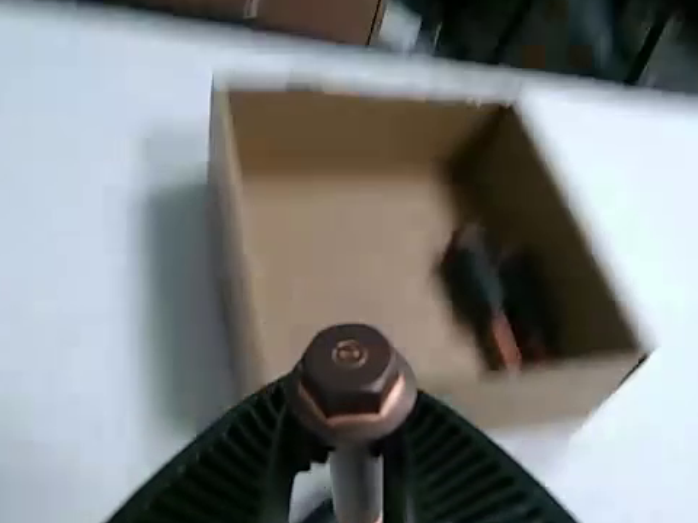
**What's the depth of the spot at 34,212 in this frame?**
27.7cm

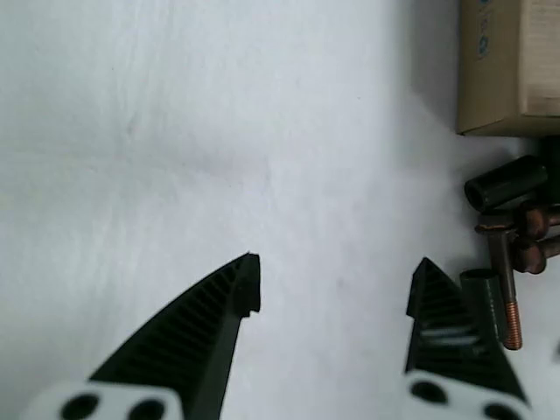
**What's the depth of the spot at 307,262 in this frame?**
21.0cm

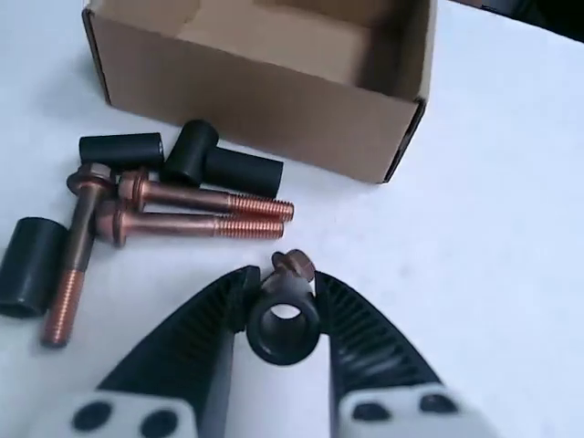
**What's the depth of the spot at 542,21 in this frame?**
142.2cm

